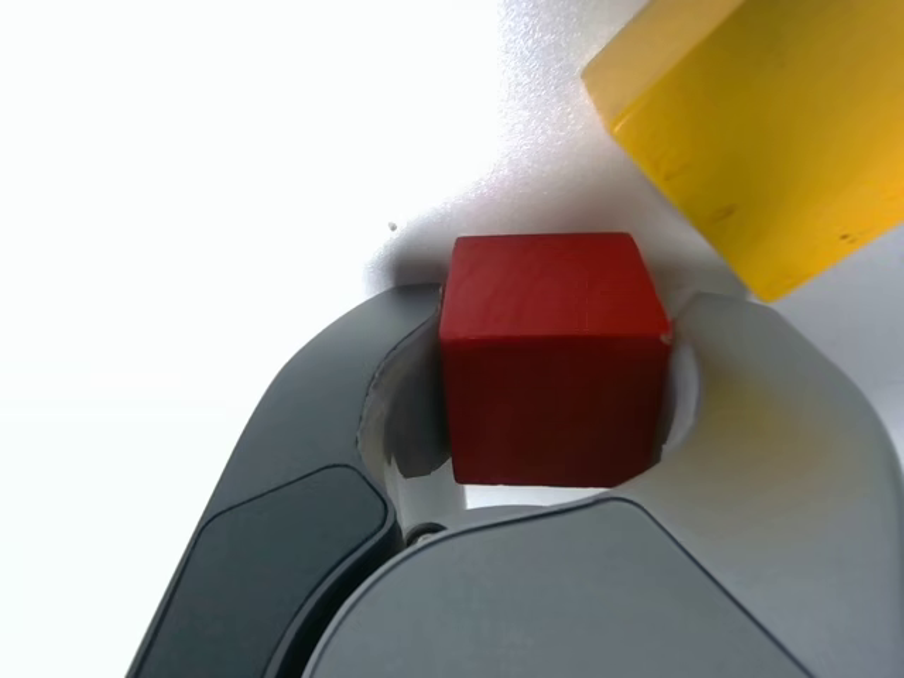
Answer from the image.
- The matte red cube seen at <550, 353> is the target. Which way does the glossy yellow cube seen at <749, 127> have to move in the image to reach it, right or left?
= left
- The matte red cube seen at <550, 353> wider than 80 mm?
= No.
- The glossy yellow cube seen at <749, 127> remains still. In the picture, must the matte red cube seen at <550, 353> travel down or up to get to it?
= up
